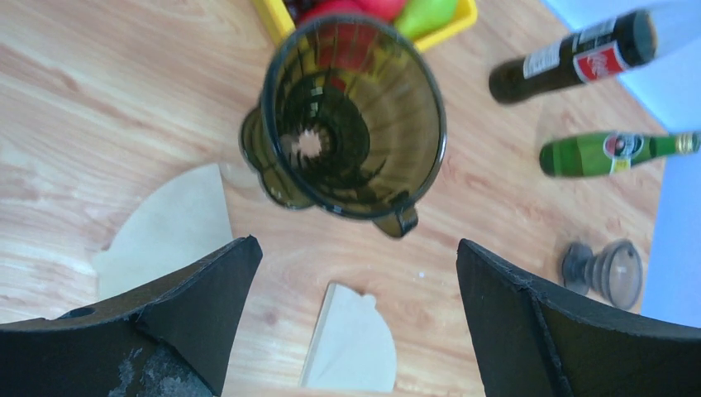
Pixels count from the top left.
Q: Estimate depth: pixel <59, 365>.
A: 5.2 centimeters
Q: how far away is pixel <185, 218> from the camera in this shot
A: 32.0 centimeters
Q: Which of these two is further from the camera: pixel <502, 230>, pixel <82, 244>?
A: pixel <502, 230>
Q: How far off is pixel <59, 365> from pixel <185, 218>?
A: 29.0 centimeters
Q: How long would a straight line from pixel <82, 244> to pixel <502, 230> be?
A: 50.7 centimeters
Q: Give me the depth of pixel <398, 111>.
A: 21.5 centimeters
